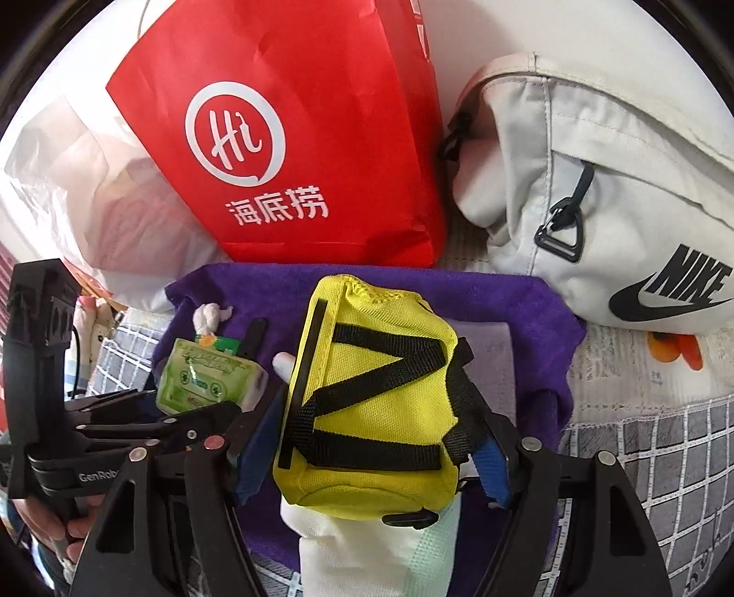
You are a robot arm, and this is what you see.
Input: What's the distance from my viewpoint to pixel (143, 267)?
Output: 23.1 cm or so.
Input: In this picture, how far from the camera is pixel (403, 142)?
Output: It's roughly 13.4 cm from the lens.
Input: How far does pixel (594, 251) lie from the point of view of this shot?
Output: Roughly 13.0 cm from the viewpoint.
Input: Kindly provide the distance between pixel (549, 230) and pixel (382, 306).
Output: It comes to 11.8 cm.
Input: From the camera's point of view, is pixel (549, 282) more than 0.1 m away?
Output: yes
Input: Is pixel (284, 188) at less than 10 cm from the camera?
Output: no
